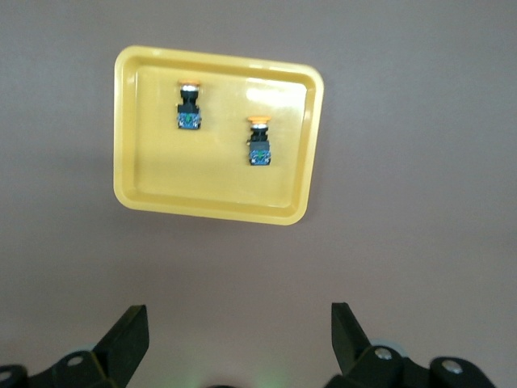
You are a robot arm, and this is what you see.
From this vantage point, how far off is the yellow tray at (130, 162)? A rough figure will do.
54 centimeters

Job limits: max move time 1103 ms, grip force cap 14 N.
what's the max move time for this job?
The max move time is 1103 ms.

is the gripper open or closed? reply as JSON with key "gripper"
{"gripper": "open"}

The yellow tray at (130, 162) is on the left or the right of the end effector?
left

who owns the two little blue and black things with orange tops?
The photo doesn't show who owns them, so I can't tell.

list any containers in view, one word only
Tray

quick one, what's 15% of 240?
It's 36

